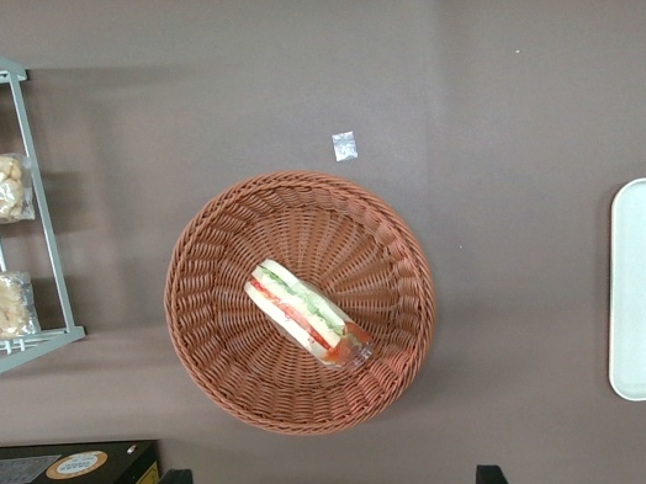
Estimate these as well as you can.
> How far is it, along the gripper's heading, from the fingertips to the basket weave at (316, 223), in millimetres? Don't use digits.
Three hundred ninety-nine millimetres
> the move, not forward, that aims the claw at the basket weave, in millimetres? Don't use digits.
Forty-four millimetres to the left, seventy-four millimetres up
